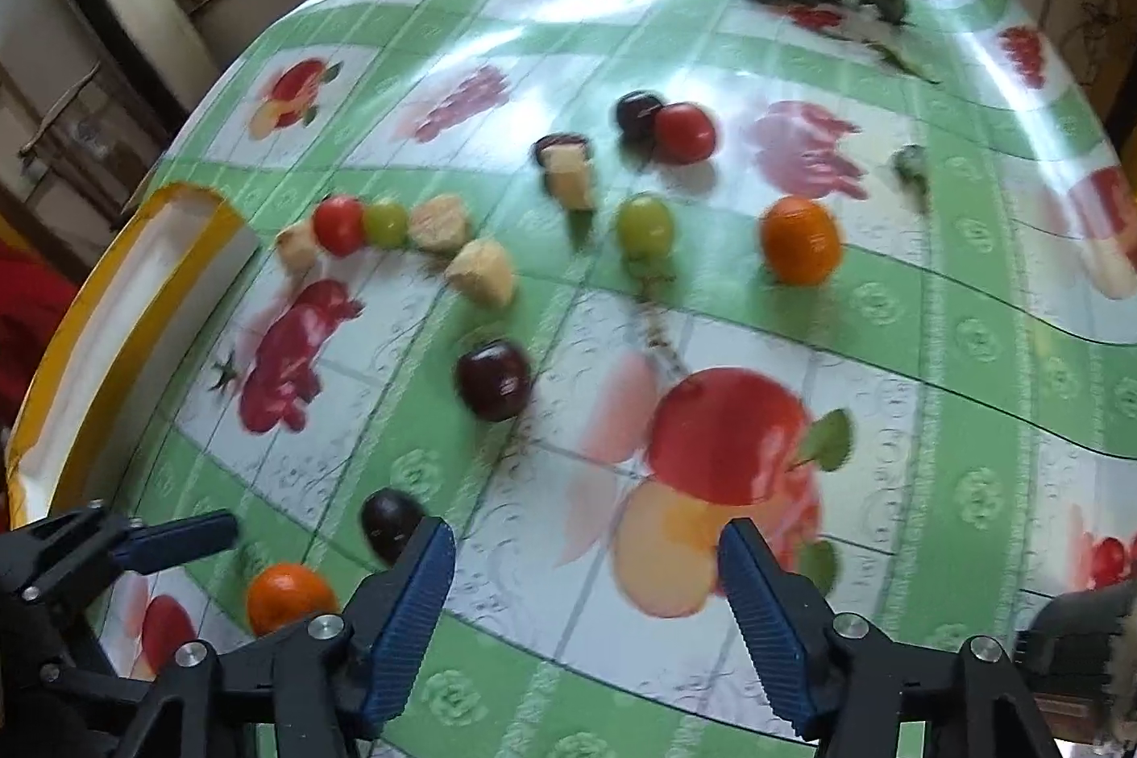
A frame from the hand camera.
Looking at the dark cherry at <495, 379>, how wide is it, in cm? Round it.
3 cm

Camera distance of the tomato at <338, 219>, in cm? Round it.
22 cm

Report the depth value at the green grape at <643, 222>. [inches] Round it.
7 in

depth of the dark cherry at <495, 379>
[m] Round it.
0.17 m

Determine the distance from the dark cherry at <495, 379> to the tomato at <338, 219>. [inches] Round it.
5 in

